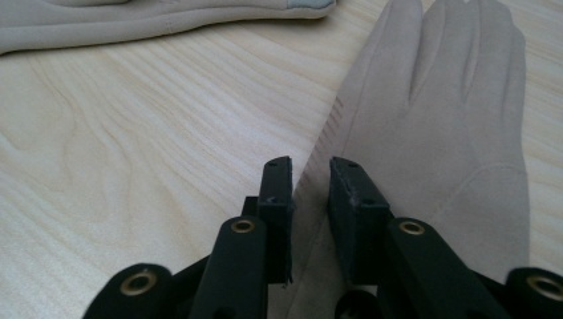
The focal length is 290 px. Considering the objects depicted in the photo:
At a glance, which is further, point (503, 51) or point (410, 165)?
point (503, 51)

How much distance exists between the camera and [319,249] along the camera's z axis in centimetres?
8.8

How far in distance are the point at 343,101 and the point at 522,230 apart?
0.256 ft

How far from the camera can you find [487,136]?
0.11 meters

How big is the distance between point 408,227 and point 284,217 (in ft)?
0.10

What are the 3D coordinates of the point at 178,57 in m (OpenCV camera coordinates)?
(-0.055, -0.054, 0.153)

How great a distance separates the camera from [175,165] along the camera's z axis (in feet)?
0.41

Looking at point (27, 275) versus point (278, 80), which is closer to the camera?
point (27, 275)

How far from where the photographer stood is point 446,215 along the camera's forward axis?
0.311 feet

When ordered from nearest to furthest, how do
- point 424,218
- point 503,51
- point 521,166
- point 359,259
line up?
1. point 359,259
2. point 424,218
3. point 521,166
4. point 503,51

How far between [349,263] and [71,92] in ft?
0.50

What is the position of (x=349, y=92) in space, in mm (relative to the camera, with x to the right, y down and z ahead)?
(31, -30, 130)

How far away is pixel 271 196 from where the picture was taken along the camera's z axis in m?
0.07

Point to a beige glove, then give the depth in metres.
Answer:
(438, 125), 0.113 metres

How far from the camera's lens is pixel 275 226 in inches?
2.81

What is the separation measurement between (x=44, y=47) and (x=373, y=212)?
186 mm

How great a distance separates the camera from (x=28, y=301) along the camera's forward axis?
0.329 feet

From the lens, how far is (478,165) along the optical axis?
0.10 meters
